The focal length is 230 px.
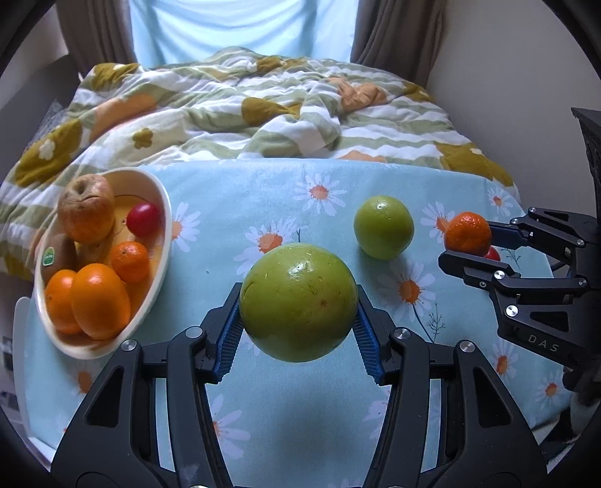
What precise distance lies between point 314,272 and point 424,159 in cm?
52.8

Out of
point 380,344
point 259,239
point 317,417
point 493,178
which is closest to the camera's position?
point 380,344

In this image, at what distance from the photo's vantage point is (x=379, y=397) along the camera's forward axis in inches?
5.40

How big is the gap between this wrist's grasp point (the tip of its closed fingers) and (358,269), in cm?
8.3

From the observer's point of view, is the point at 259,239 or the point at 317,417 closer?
the point at 317,417

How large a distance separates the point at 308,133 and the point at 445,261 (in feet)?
1.349

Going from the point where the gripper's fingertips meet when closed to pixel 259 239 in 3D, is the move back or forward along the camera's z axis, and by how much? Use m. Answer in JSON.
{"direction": "forward", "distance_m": 0.073}

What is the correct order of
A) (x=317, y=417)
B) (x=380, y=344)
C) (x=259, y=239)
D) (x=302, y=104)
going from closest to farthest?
(x=380, y=344) < (x=317, y=417) < (x=259, y=239) < (x=302, y=104)

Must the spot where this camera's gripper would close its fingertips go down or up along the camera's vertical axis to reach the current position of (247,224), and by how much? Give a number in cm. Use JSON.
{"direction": "up", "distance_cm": 3.9}

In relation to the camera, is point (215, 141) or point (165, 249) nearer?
point (165, 249)

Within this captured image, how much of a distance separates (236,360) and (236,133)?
56.5 cm

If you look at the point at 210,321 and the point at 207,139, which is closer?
the point at 210,321

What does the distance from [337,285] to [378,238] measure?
0.103m

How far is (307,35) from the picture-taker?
0.982 metres

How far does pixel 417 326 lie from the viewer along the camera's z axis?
16.9cm

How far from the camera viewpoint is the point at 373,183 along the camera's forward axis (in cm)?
25.0

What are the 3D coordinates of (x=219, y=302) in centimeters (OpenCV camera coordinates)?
(-6.4, 5.9, 17.1)

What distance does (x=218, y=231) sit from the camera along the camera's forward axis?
0.674 feet

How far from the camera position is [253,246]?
200 millimetres

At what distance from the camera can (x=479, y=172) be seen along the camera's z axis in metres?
0.416

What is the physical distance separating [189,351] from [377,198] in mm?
169

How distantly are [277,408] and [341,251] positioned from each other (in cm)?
14.3

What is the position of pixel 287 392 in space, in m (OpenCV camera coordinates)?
(-0.008, 0.119, 0.139)

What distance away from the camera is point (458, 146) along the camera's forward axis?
52.0 cm

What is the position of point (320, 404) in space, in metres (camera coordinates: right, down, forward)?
(0.016, 0.130, 0.135)

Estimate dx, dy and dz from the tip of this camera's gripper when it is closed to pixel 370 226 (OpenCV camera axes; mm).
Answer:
(55, -37, 42)

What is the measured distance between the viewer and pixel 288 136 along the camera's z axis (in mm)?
444
